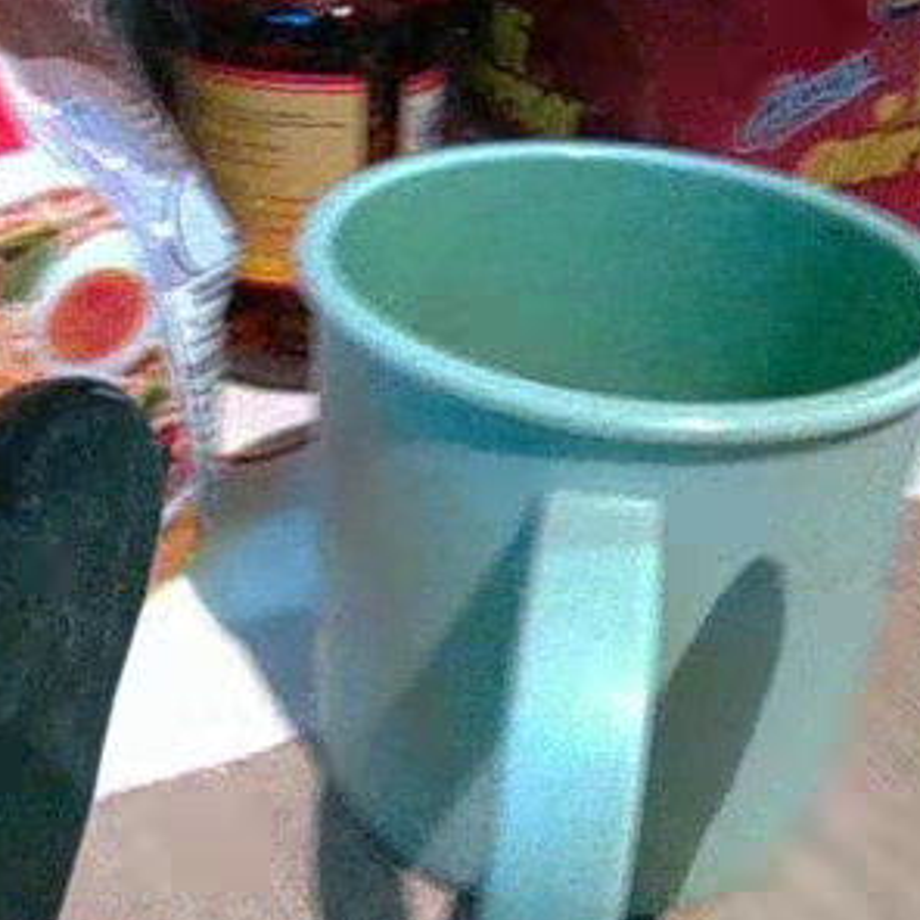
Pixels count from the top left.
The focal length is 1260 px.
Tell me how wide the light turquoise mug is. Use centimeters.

7.2

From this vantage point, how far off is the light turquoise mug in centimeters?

13.1

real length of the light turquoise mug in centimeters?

10.6

